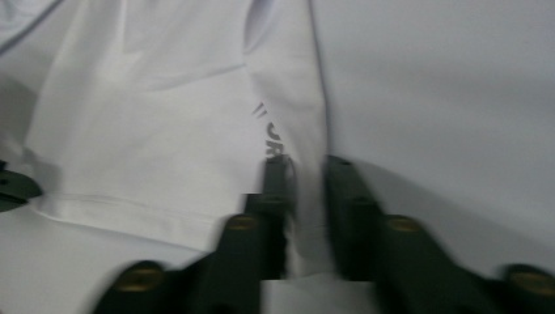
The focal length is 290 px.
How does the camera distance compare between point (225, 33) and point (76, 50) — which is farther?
point (76, 50)

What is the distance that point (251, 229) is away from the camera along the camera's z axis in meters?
0.066

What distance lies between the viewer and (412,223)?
0.066 m

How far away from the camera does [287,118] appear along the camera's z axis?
108 mm

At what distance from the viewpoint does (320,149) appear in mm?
96

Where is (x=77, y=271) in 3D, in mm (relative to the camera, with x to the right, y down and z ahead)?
(-102, 59, 144)

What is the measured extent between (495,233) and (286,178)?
0.237 feet

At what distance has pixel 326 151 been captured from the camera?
3.83 inches

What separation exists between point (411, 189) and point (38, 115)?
0.233 meters

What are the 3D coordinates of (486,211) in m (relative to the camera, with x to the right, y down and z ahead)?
(0.071, 0.019, 0.096)

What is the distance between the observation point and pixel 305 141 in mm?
100

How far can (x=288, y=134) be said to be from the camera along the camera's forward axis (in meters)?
0.105

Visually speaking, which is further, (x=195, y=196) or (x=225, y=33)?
(x=225, y=33)

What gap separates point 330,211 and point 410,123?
0.056 metres

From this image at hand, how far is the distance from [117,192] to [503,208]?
163 millimetres

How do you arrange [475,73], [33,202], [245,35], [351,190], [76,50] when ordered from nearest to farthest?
1. [351,190]
2. [475,73]
3. [245,35]
4. [33,202]
5. [76,50]

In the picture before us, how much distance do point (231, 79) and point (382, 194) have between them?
0.086 metres

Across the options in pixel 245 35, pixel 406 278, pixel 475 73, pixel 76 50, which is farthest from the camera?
pixel 76 50

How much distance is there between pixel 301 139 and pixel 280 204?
3.3cm

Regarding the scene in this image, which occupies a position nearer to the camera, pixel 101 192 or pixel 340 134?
pixel 340 134

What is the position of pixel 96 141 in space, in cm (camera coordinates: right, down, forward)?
(-10.6, -0.9, 16.5)

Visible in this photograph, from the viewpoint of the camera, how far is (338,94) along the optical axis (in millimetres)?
123

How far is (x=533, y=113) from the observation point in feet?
0.329
